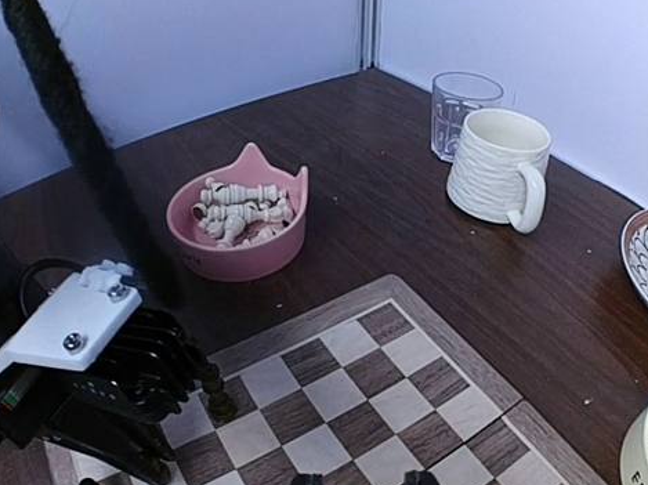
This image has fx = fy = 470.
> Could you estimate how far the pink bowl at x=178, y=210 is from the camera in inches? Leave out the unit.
16.6
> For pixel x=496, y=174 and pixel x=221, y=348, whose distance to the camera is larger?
pixel x=496, y=174
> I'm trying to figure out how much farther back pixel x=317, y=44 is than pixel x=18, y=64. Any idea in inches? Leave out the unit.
10.3
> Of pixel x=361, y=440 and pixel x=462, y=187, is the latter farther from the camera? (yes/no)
Yes
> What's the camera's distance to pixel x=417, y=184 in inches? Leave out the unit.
19.8
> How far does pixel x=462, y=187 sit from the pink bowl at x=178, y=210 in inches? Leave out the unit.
10.8
